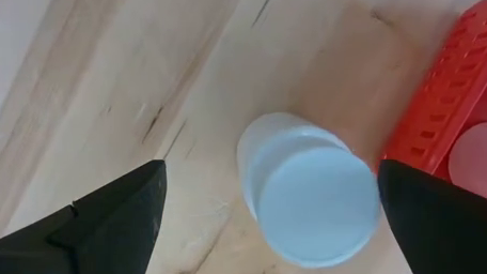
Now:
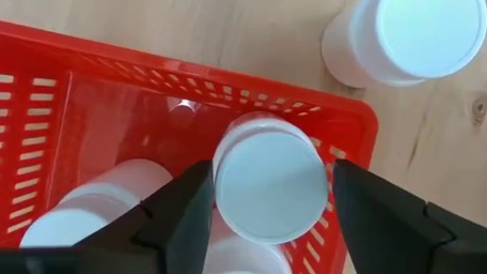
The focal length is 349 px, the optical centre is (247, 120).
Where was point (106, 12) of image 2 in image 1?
out of view
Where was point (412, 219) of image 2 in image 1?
on the gripper
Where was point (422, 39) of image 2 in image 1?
out of view
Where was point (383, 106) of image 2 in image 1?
out of view
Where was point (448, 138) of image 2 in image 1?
out of view
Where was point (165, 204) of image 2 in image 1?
on the gripper
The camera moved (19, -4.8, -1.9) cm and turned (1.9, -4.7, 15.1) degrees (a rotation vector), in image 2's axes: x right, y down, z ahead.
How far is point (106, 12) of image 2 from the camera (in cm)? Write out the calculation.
In image 1: out of view, so can't triangulate
Estimated depth ~ 17.9 cm
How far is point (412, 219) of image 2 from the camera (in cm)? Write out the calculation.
In image 1: it moves with the camera, so can't triangulate
Estimated depth ~ 6.8 cm
